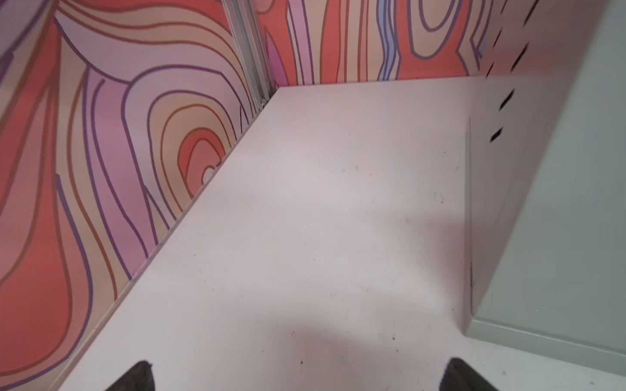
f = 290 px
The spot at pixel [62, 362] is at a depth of 10.3 in.
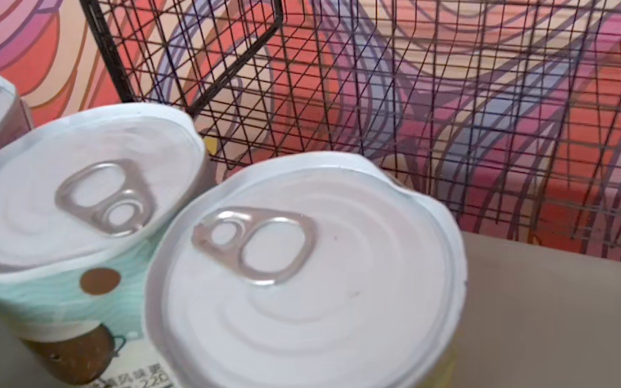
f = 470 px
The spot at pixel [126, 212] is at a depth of 5.3 in.
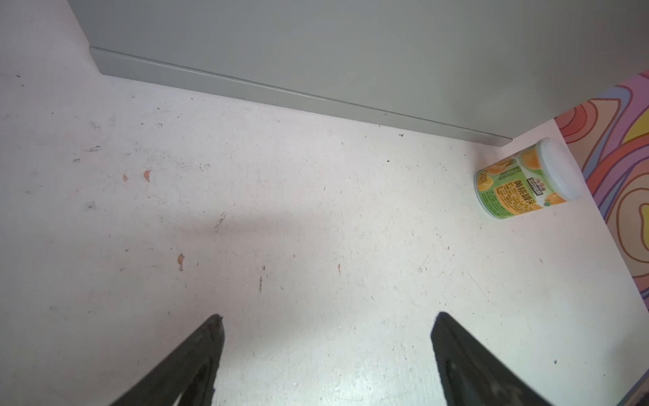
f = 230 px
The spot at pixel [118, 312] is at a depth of 5.4 in.
